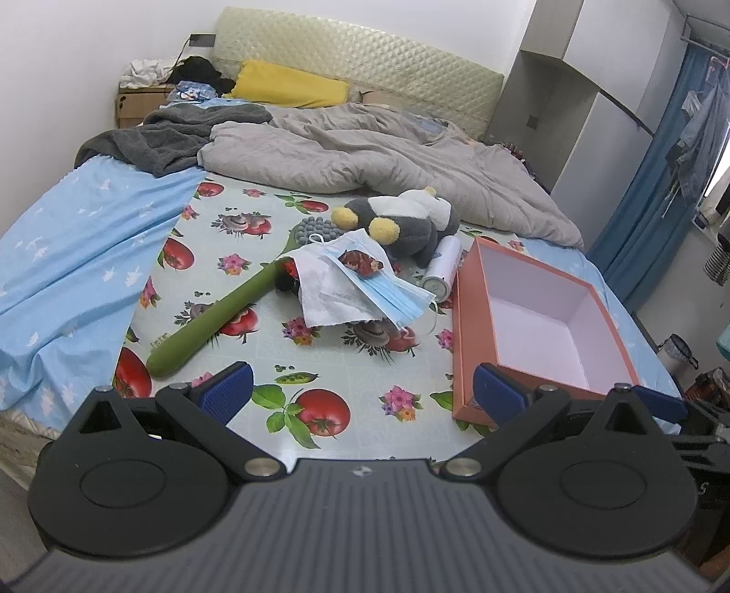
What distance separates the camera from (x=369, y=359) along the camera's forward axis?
1.583ft

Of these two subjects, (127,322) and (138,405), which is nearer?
(138,405)

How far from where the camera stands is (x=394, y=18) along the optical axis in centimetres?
158.4

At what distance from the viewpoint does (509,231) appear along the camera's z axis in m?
0.99

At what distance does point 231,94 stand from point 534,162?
1984 millimetres

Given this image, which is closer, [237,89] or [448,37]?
[237,89]

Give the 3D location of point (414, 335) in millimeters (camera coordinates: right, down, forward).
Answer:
(83, 79, 548)

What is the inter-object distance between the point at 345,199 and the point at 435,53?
1.54 metres

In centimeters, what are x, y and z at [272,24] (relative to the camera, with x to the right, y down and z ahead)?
(-52.3, -150.3, 148.0)

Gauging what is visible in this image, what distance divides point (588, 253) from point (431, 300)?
251.6cm

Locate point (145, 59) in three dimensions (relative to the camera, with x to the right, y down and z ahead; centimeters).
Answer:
(-124.4, -129.8, 131.7)

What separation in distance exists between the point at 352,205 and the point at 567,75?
2.04 meters

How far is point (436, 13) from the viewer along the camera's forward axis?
1567 mm

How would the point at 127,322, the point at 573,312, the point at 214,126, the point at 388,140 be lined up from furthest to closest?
the point at 388,140
the point at 214,126
the point at 573,312
the point at 127,322

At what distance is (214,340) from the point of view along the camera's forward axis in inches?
16.79

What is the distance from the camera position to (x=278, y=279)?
536mm

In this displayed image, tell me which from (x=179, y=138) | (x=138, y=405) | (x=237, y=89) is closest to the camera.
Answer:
(x=138, y=405)

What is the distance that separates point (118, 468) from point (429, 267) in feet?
2.06

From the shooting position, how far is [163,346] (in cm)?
36.2

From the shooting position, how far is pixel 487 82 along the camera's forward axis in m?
1.81

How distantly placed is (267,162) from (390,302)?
543 mm

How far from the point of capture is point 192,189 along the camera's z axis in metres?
0.69

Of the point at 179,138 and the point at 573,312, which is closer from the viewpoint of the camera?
the point at 573,312
